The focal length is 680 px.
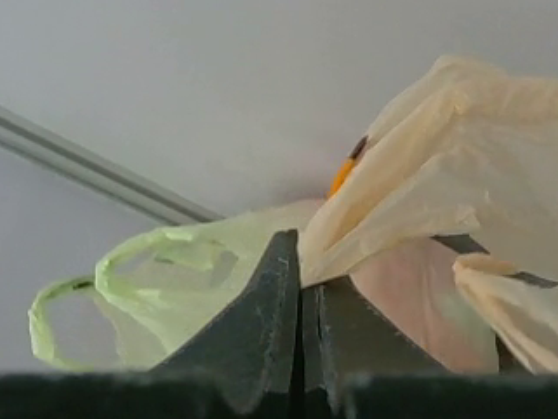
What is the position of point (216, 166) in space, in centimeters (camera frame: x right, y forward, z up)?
(-6.7, 74.0, 4.8)

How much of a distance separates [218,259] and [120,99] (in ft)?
0.672

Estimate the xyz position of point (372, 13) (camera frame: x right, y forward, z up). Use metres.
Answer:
(0.067, 0.475, 0.141)

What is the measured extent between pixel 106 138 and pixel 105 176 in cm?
6.4

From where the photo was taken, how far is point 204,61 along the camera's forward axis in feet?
1.880

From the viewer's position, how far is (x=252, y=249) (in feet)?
1.857

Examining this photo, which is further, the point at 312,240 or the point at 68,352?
the point at 68,352

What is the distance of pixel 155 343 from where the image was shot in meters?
0.656

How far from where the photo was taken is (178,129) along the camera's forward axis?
688mm

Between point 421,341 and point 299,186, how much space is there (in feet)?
0.791

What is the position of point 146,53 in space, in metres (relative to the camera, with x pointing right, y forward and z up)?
(-0.113, 0.582, 0.135)

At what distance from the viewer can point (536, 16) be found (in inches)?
17.35

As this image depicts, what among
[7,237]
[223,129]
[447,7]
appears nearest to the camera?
[447,7]

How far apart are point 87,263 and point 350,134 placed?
1.113 ft

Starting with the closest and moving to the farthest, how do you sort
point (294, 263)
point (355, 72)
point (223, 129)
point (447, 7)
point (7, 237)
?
point (294, 263)
point (447, 7)
point (355, 72)
point (223, 129)
point (7, 237)

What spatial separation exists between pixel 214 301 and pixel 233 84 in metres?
0.190

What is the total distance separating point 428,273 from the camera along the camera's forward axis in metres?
0.606

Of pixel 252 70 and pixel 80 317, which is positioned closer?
pixel 252 70

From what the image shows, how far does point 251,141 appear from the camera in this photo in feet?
2.221

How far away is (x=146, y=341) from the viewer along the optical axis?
26.15 inches

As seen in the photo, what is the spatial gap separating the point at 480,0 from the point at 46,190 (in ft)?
1.707

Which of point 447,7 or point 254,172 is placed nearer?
point 447,7

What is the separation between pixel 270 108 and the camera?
2.016 ft
